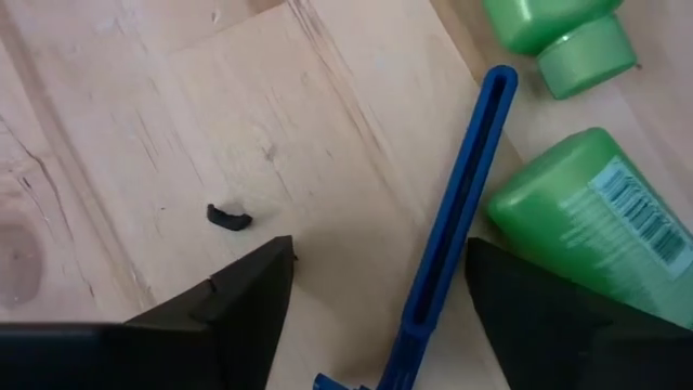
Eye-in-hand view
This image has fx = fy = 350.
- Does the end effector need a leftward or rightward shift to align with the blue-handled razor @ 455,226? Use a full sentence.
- To center on the blue-handled razor @ 455,226, the arm must translate right.
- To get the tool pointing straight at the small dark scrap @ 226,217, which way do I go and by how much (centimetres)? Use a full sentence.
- Getting the TCP in line with the small dark scrap @ 226,217 takes 4 centimetres left and 2 centimetres up.
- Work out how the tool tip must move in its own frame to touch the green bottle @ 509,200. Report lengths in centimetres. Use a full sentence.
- Along the gripper's own axes, the green bottle @ 509,200 is offset from the fingertips by 3 centimetres right, 3 centimetres up and 2 centimetres back.
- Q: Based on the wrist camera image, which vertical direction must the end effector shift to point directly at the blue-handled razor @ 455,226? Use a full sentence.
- In the camera picture, the jaws need to travel toward the blue-handled razor @ 455,226 by going up.
